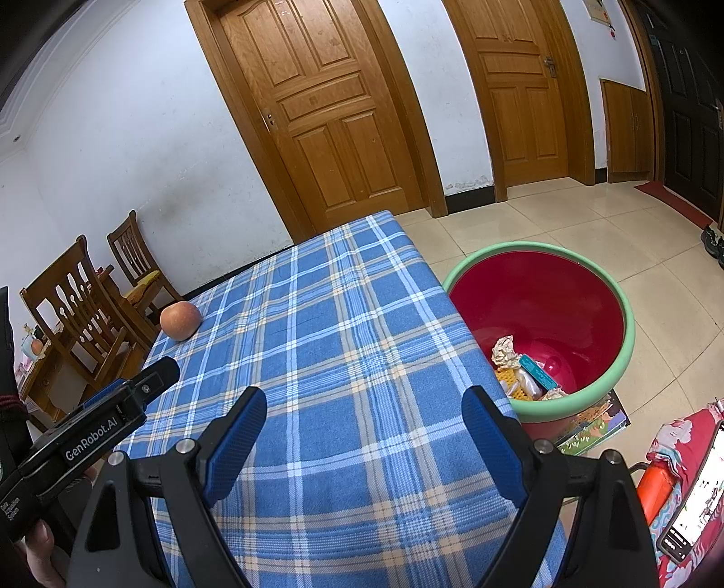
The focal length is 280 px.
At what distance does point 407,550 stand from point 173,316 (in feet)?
1.509

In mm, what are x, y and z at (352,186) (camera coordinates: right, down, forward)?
(-68, -843, 1689)

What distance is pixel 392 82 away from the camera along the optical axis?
117.3cm

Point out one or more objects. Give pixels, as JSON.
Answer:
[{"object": "phone", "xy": [697, 502]}, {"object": "picture book", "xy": [593, 425]}]

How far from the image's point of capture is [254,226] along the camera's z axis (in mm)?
1582

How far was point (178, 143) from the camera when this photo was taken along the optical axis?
113.4 centimetres

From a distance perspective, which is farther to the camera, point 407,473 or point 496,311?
point 496,311

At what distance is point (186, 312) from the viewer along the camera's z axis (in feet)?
1.328

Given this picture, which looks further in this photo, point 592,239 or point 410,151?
point 410,151

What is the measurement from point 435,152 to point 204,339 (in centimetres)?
152.0

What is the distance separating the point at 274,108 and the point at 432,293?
5.642 ft

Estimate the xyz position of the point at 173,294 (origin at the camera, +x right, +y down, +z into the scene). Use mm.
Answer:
(-1353, -144, 1654)

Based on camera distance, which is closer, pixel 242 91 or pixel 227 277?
pixel 242 91

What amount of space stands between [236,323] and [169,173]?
1589mm

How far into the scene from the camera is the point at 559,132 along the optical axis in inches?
53.36

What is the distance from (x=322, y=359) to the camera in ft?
0.923

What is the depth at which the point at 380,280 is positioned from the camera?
0.345 meters

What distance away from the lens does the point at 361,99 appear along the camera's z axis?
4.278 ft
